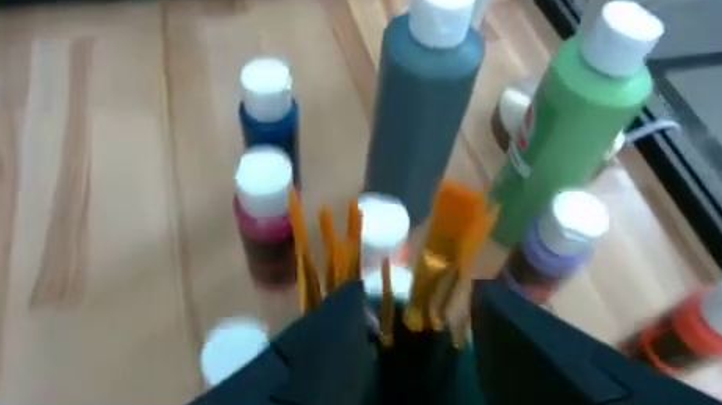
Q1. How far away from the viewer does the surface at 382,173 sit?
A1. 30.3 cm

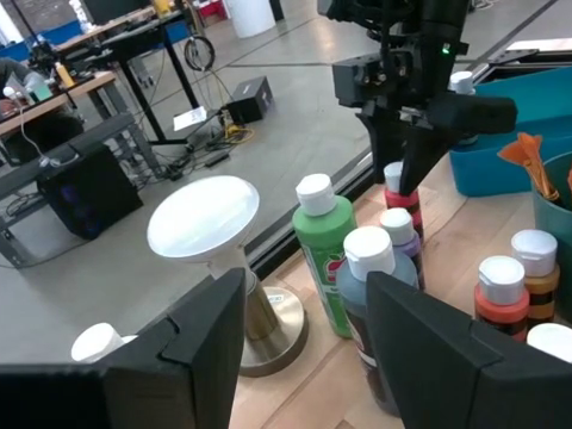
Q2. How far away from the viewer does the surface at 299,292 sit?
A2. 43.4 cm

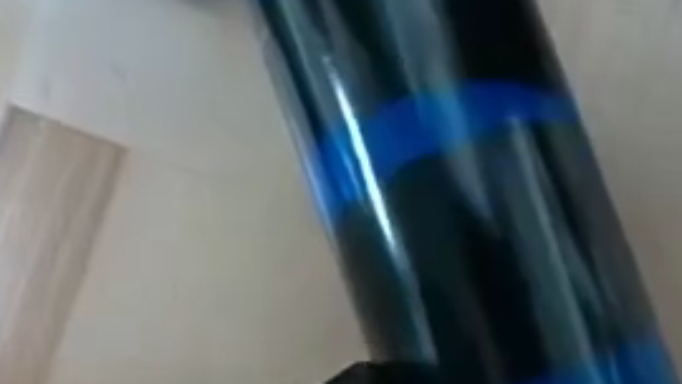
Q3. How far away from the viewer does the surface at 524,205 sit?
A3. 8.7 cm

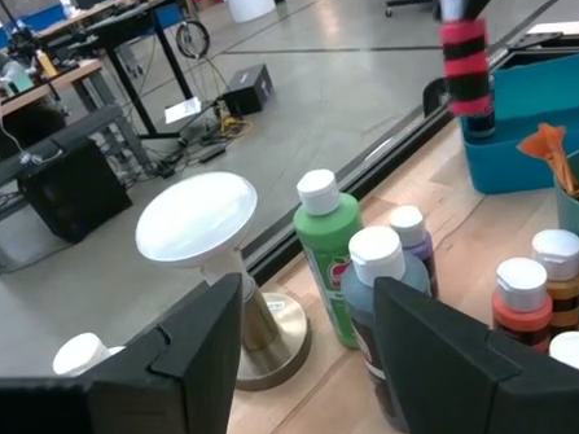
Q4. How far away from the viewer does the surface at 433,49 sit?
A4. 318.4 cm

